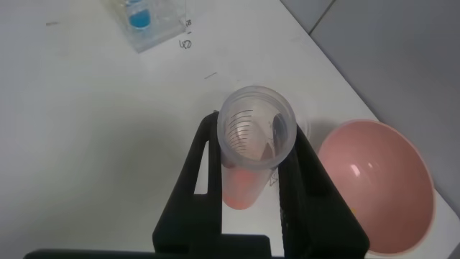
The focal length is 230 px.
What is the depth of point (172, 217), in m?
0.07
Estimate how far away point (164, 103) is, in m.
0.32
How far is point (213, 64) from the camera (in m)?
0.35
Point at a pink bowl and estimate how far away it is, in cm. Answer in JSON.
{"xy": [371, 159], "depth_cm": 31.7}
